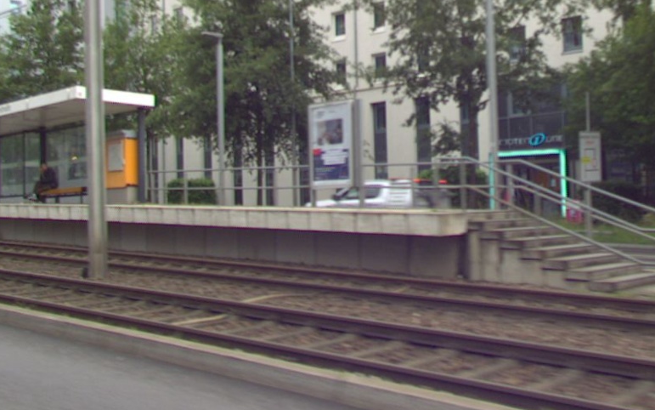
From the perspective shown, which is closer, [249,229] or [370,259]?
[370,259]

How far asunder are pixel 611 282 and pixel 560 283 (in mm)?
847

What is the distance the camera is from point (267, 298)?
11.6 meters

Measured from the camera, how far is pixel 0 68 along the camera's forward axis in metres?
53.2

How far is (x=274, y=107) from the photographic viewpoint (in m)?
35.7

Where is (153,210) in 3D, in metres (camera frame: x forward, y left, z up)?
(19.40, 3.89, -0.10)

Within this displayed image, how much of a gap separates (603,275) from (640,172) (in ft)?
81.5

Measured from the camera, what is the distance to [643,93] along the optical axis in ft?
97.0

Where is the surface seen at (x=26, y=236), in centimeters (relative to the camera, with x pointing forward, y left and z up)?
(2558, 876, -85)

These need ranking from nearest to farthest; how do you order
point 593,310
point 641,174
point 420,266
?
point 593,310
point 420,266
point 641,174

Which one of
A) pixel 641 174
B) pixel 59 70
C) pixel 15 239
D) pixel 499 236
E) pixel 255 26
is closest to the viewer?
pixel 499 236

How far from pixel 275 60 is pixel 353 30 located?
1007 centimetres

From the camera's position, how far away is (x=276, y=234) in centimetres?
1742

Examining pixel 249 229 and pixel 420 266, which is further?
pixel 249 229

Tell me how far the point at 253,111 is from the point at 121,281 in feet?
91.3

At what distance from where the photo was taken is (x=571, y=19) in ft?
122

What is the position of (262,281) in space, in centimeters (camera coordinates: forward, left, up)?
(1313, 98, -113)

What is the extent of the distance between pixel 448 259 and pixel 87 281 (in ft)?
19.9

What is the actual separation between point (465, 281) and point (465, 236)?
718 mm

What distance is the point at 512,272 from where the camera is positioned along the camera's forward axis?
13326 mm

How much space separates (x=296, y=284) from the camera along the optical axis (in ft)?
47.4

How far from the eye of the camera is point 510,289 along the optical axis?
12.9m

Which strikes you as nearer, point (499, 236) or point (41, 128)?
point (499, 236)
